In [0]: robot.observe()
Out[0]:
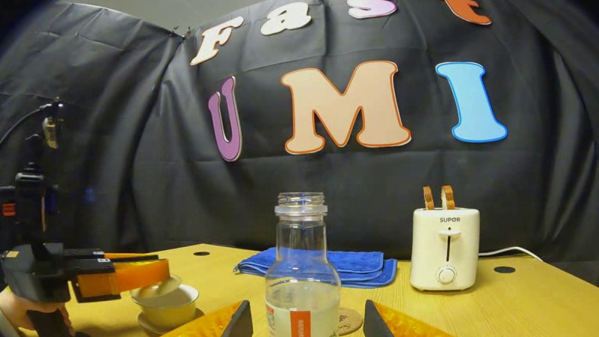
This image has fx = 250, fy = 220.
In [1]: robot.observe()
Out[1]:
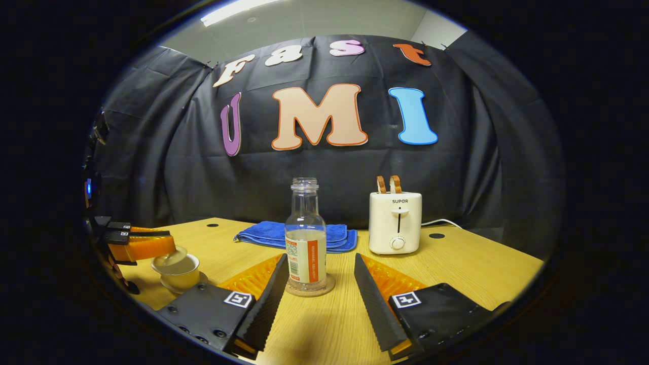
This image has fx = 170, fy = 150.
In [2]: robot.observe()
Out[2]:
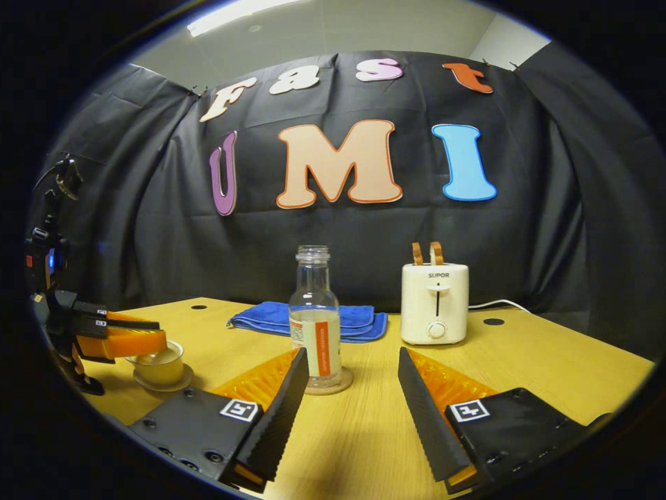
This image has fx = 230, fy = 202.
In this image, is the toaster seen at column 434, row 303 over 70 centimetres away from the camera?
no
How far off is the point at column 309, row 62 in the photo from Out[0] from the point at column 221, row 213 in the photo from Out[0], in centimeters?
approximately 70 centimetres
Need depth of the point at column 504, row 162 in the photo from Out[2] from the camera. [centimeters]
approximately 51 centimetres
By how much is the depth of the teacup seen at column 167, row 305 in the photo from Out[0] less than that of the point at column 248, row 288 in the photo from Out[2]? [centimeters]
54 centimetres
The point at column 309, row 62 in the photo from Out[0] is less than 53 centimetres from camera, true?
no
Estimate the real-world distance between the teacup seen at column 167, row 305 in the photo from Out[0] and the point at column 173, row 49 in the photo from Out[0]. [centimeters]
approximately 146 centimetres
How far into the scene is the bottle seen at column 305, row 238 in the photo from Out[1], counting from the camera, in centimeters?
approximately 21 centimetres
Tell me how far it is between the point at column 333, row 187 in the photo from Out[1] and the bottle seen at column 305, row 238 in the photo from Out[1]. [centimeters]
approximately 42 centimetres
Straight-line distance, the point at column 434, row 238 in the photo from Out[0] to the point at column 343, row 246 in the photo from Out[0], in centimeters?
approximately 35 centimetres
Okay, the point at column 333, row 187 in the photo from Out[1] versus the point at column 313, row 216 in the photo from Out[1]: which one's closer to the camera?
the point at column 313, row 216 in the photo from Out[1]
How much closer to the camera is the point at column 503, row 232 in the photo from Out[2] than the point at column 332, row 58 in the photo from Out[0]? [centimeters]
24 centimetres
